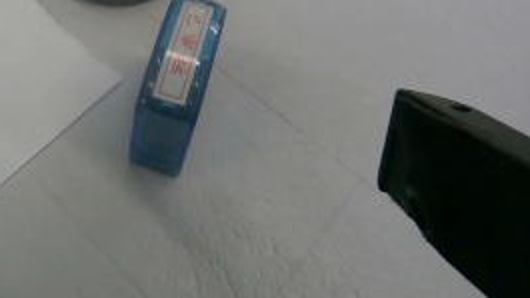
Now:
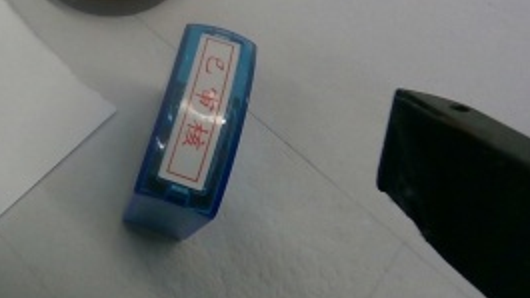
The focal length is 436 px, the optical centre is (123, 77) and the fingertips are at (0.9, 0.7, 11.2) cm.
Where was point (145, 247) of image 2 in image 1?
[147, 182]
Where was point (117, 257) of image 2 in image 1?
[125, 189]
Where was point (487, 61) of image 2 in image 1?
[432, 37]
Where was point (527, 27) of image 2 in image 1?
[466, 10]
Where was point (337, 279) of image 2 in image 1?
[305, 206]
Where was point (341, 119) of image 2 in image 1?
[309, 84]
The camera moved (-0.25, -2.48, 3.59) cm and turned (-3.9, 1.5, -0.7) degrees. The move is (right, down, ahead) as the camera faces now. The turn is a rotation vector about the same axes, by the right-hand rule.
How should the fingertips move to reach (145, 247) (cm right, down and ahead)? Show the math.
Same point in image 1: (147, 182)
Lens distortion: small
Without the rotation = (147, 182) rotated by (3.9, -1.5, 0.7) degrees = (134, 151)
Disparity in y = 151 - 247 = -96 px
Pixels from centre = 151 - 77 = 74 px
Depth = (focal length * move down - pixels from centre * move ahead) / disparity = (436 * (-2.48) - 74 * 3.59) / (-96) = (-1081.28 - 265.66) / (-96) = -1346.94 / (-96) = 14.0 cm
Right of the camera = (x - centre x) * depth / focal length = (145 - 123) * 14.0 / 436 = 0.7 cm
Down from the camera = (y - centre y) * depth / focal length = (247 - 77) * 14.0 / 436 = 5.5 cm
Offset = (right, down, depth) - fingertips = (0.7, 5.5, 14.0) - (0.9, 0.7, 11.2) = (-0.2, 4.8, 2.8) cm
Between the fingers? no
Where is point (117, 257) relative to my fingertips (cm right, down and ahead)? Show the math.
Same point in image 1: (125, 189)
Lens distortion: small
Without the rotation = (125, 189) rotated by (3.9, -1.5, 0.7) degrees = (112, 158)
Disparity in y = 158 - 257 = -99 px
Pixels from centre = 158 - 77 = 81 px
Depth = (focal length * move down - pixels from centre * move ahead) / disparity = (436 * (-2.48) - 81 * 3.59) / (-99) = (-1081.28 - 290.79) / (-99) = -1372.07 / (-99) = 13.9 cm
Right of the camera = (x - centre x) * depth / focal length = (117 - 123) * 13.9 / 436 = -0.2 cm
Down from the camera = (y - centre y) * depth / focal length = (257 - 77) * 13.9 / 436 = 5.7 cm
Offset = (right, down, depth) - fingertips = (-0.2, 5.7, 13.9) - (0.9, 0.7, 11.2) = (-1.1, 5.0, 2.7) cm
Between the fingers? no
